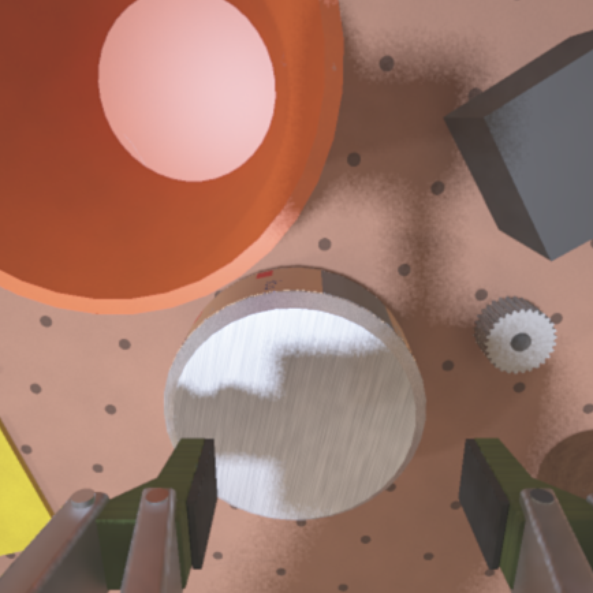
(1) the depth at the cube at pixel [577, 137]?
A: 41.7 in
B: 20.8 in
C: 5.2 in
D: 10.4 in
Solution: C
(2) How far from the camera would you say the cup at pixel [120, 112] is?
A: 6.6 in
B: 11.9 in
C: 3.7 in
Solution: A
(3) Camera distance of the can at pixel [298, 394]?
A: 9.1 in
B: 6.4 in
C: 12.9 in
D: 18.3 in
Solution: B
(4) From where the camera is, is the gear at pixel [510, 323] the more distant one compared to the point at [58, 178]?
A: No
B: Yes
Solution: B
(5) How far does the camera sit from the point at [436, 558]?
A: 12.8 in
B: 18.3 in
C: 8.9 in
D: 6.2 in
Solution: C
(6) Estimate how far from the lens the point at [517, 21] is.
A: 3.7 in
B: 6.4 in
Solution: B
